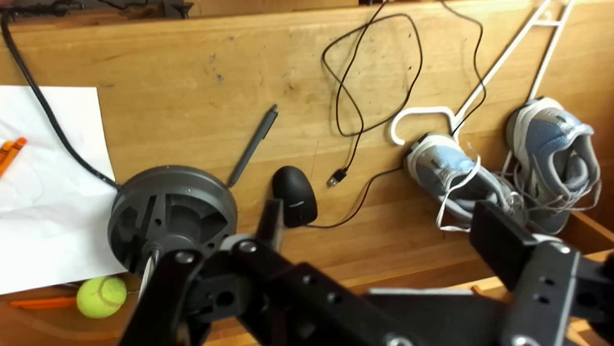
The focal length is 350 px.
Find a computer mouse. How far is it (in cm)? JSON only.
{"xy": [294, 194], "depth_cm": 51.7}
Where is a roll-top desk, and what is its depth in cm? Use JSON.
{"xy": [177, 106], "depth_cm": 44.9}
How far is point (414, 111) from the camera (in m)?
0.52
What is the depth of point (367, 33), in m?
0.46
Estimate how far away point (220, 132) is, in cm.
47.8
